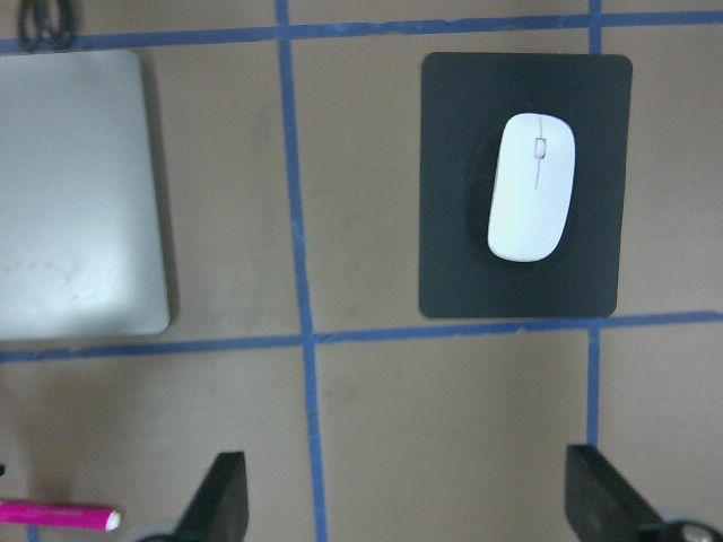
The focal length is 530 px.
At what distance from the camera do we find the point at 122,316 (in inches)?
16.26

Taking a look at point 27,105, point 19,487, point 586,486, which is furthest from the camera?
point 19,487

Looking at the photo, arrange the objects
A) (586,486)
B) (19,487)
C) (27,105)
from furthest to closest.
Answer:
(19,487)
(27,105)
(586,486)

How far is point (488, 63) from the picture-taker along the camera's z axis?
40.1cm

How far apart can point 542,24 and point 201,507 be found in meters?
0.409

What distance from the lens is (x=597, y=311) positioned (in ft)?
1.429

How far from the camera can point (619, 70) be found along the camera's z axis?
406 mm

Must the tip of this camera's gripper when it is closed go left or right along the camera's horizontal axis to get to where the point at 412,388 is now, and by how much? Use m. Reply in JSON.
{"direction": "right", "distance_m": 0.029}

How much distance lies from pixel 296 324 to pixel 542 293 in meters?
0.203

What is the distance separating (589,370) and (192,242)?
344mm

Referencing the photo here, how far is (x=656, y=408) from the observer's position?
1.481ft

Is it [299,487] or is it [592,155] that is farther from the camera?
[299,487]

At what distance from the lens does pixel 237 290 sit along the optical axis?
0.421 meters

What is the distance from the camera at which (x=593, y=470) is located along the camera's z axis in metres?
0.128

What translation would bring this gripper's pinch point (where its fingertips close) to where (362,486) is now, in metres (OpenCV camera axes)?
(-0.013, 0.128, 0.293)

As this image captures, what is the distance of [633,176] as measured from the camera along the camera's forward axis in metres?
0.420

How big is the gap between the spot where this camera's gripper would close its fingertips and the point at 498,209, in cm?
27.5

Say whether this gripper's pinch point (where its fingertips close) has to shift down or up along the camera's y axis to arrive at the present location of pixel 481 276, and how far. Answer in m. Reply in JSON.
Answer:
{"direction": "up", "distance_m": 0.054}

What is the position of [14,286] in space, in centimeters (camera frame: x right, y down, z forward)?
(-27.0, 1.2, 40.5)

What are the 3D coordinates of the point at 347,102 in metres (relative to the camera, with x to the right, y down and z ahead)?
(-0.013, -0.129, 0.402)

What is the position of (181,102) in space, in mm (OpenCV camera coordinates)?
(-138, -128, 397)

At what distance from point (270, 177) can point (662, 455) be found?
0.411 metres

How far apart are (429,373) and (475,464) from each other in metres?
0.093

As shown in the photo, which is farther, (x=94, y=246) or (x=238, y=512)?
(x=94, y=246)

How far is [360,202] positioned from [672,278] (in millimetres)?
265

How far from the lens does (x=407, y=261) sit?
1.388ft

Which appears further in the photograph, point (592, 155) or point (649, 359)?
point (649, 359)
